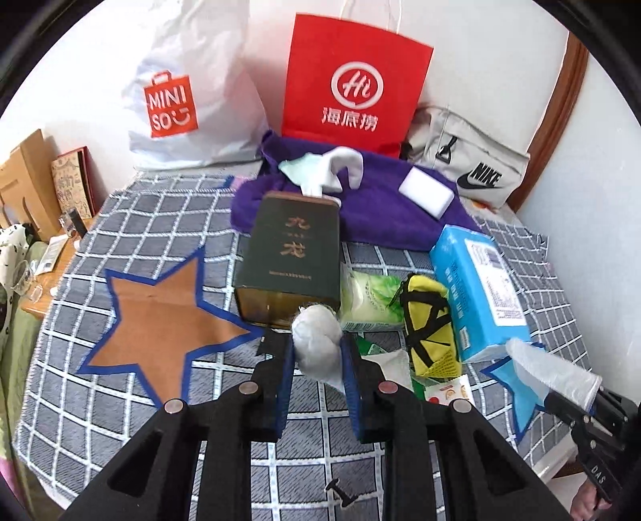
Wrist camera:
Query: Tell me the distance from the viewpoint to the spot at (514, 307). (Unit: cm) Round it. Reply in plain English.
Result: Around 21 cm.
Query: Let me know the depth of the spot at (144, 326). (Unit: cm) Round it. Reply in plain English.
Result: The camera is 19 cm from the spot at (144, 326).
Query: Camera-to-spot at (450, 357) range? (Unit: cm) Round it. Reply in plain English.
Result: Estimated at 20 cm.
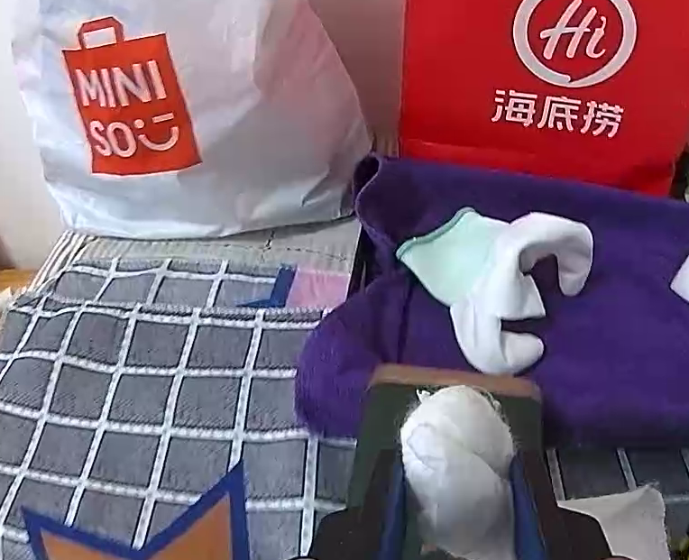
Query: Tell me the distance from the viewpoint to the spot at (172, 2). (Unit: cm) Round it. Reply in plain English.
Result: Around 26 cm.
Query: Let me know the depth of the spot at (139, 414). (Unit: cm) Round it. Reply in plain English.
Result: The camera is 30 cm from the spot at (139, 414).
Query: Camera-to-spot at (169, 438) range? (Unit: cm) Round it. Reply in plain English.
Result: Estimated at 29 cm.
